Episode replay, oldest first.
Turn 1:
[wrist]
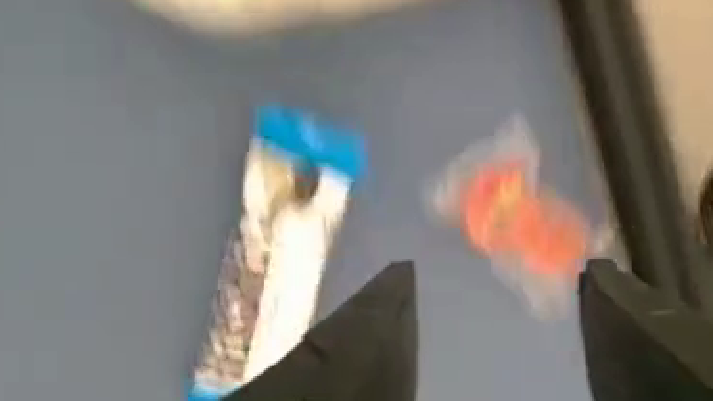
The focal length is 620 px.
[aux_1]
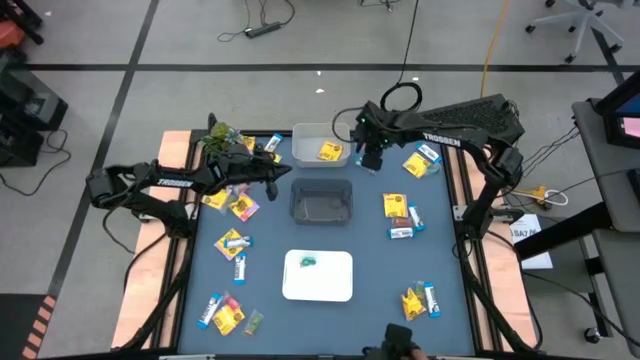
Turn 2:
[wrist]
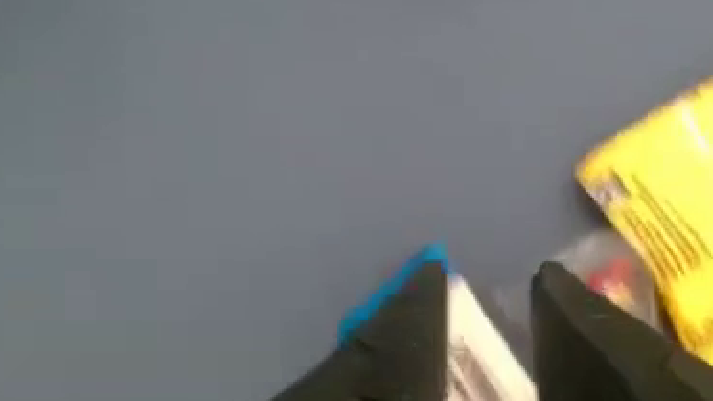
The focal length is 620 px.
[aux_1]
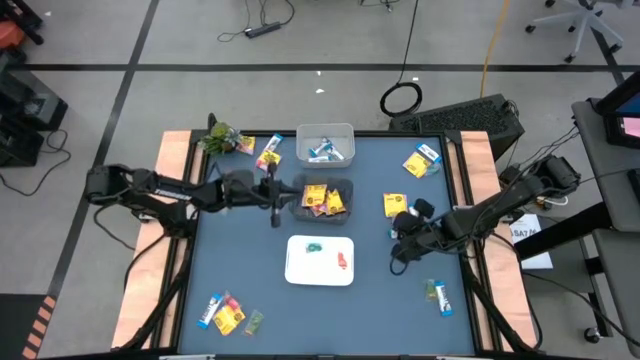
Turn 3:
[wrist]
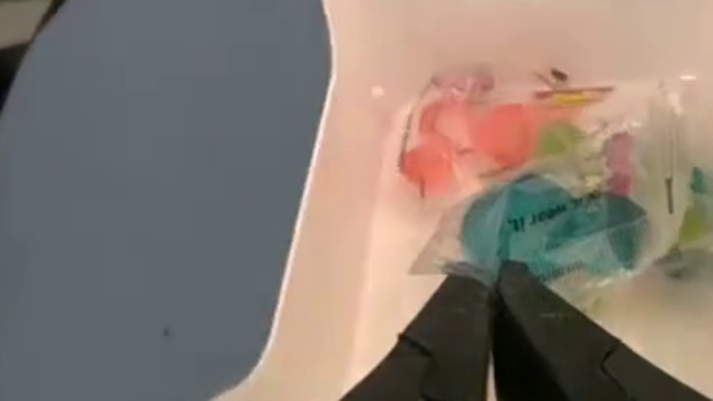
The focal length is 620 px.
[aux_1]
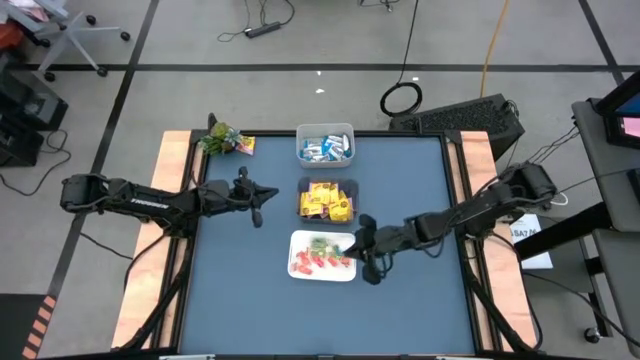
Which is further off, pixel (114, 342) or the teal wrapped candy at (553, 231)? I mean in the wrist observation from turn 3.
Pixel (114, 342).
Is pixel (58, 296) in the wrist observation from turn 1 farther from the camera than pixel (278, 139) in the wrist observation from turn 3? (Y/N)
N.
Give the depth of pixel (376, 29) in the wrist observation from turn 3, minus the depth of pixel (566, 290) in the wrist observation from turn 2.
143 millimetres.
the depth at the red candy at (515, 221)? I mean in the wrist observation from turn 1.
~208 millimetres.
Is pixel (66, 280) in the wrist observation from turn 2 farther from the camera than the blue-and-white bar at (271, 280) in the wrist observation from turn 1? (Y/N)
N.
